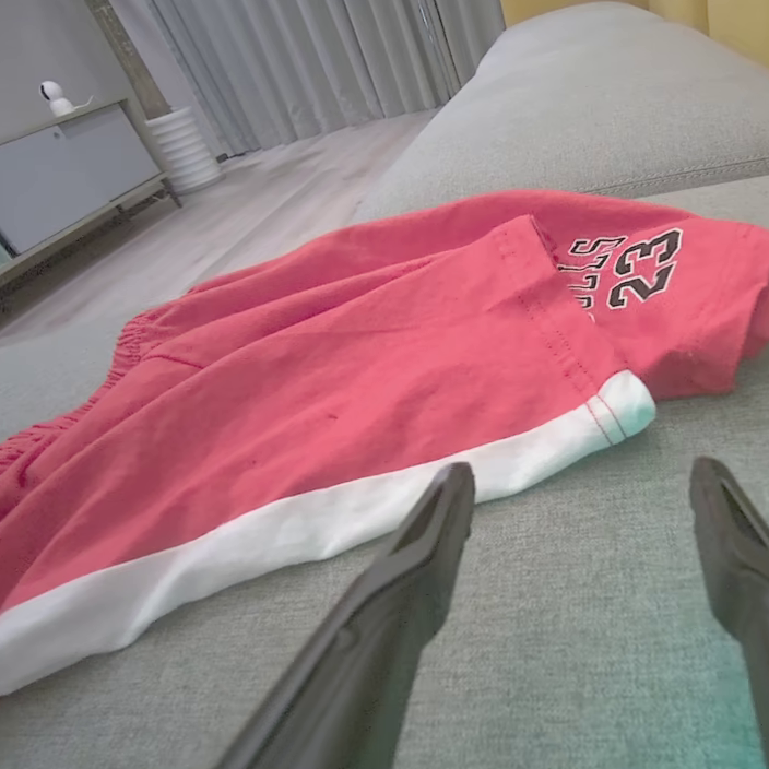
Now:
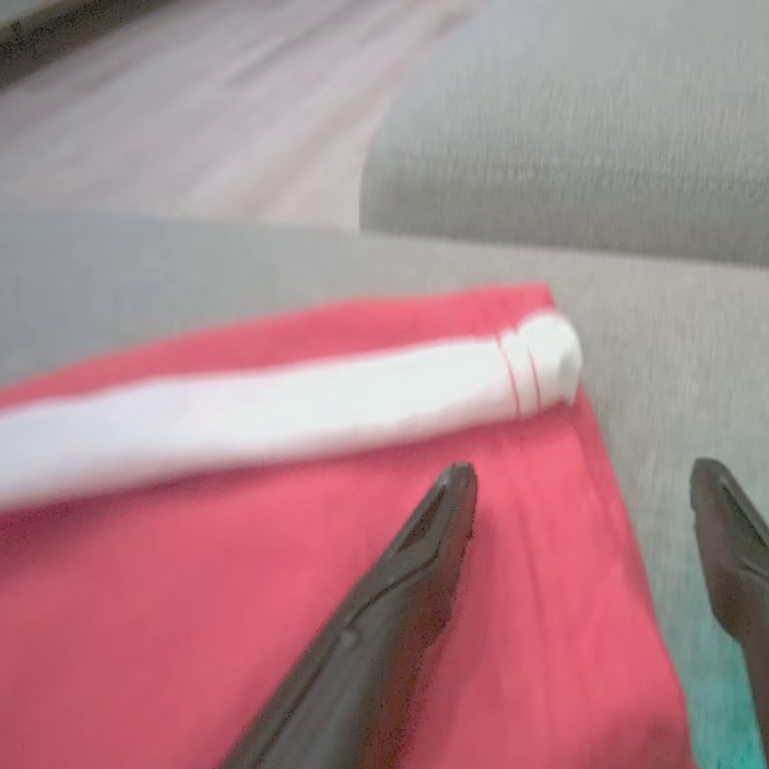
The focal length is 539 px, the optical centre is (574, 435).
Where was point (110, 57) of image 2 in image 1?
[76, 295]
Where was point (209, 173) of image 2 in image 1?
hidden
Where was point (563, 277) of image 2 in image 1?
hidden
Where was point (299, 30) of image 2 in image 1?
[239, 241]
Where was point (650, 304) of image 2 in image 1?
hidden
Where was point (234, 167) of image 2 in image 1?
hidden
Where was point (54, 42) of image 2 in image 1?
[19, 296]
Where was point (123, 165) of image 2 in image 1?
hidden
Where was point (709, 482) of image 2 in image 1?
on the gripper
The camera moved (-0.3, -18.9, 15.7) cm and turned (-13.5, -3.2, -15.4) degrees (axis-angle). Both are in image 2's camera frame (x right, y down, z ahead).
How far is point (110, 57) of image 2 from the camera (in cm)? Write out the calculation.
Same point in image 1: (76, 295)
Lens distortion: too large to triangulate
Estimated depth ~ 146.1 cm
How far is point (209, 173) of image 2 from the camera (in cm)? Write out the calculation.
Same point in image 1: hidden, so can't triangulate
Estimated depth ~ 100.3 cm
